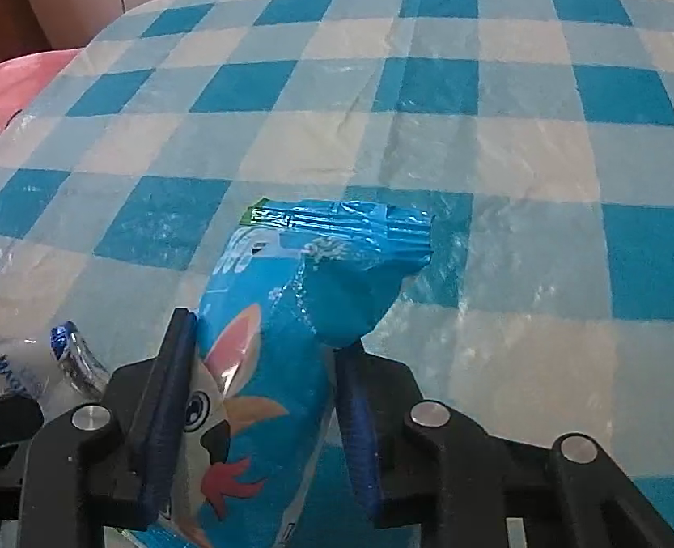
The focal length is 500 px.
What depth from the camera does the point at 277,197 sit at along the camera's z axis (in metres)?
0.23

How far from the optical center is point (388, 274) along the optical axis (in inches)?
4.30

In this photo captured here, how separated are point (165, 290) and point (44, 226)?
0.339ft

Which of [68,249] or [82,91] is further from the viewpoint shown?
[82,91]

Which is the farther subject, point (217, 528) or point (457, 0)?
point (457, 0)

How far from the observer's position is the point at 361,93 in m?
0.26

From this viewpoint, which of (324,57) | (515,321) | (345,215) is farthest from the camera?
(324,57)

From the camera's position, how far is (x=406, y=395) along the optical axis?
0.09 m

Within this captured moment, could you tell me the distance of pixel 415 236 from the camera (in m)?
0.11

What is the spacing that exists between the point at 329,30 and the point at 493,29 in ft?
0.37

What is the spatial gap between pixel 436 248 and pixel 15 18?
2.17 metres

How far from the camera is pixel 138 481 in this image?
0.07 meters

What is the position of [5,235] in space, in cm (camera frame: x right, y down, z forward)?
(-19.1, -1.6, 24.4)

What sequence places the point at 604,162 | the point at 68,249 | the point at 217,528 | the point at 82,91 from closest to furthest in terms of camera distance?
the point at 217,528 → the point at 604,162 → the point at 68,249 → the point at 82,91

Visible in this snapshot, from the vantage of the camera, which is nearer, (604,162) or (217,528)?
(217,528)

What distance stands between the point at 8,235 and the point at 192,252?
0.13 metres

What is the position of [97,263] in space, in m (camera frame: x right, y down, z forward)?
(-0.114, -0.003, 0.219)

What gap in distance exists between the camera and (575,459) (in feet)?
0.24

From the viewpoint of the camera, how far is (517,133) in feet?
0.74

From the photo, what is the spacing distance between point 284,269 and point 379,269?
0.067ft

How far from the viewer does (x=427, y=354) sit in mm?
169

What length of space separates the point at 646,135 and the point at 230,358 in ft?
0.74

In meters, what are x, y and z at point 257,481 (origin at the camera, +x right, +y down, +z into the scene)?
(-0.015, 0.043, 0.096)
